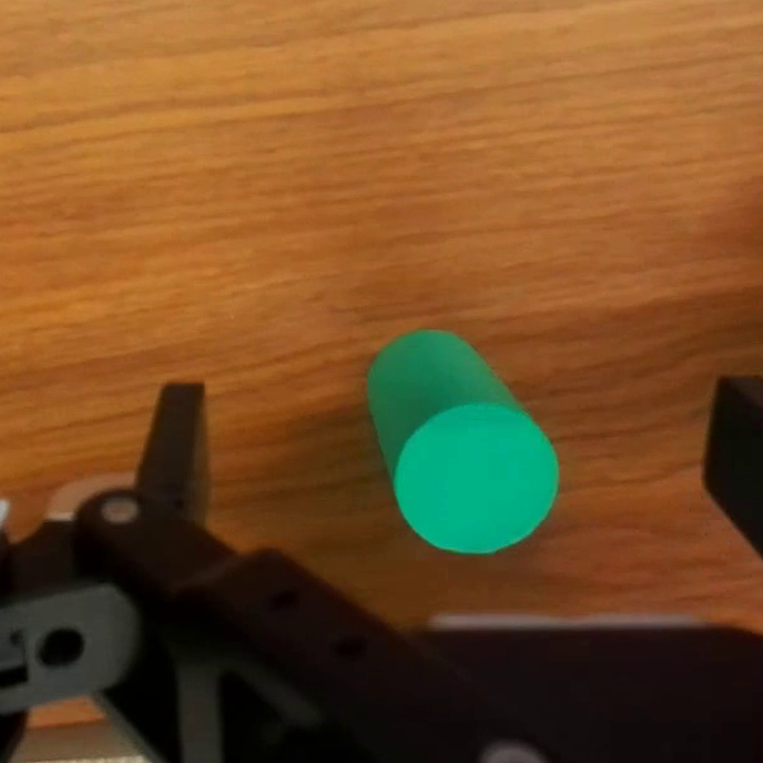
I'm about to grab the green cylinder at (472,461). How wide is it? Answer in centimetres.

2.9 centimetres

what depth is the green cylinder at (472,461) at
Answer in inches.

6.8 inches

